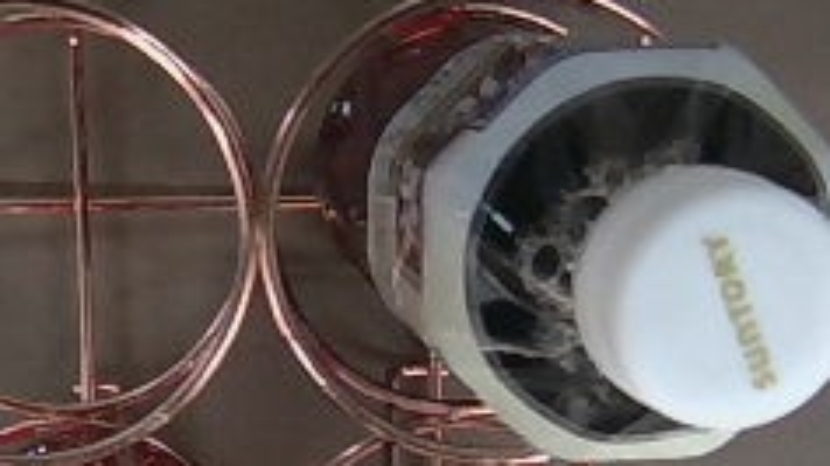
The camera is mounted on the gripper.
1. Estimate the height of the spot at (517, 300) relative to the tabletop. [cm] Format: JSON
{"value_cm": 18.1}
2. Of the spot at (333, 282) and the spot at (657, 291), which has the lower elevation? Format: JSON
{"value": "spot at (333, 282)"}
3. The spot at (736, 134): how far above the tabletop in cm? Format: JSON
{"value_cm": 17.6}
